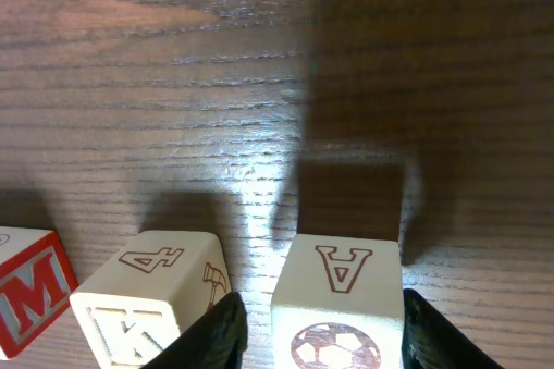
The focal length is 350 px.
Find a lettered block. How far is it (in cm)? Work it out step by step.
Pixel: (22, 278)
Edge pixels: (23, 229), (23, 348)
Size in pixels = 348 - 229 = 119 px
Physical size ≈ 3.9 cm
Depth = focal length · physical size / size in pixels = 350 · 3.9 / 119 = 11.5 cm
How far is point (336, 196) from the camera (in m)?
0.099
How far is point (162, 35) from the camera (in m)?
0.088
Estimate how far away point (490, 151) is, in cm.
8.7
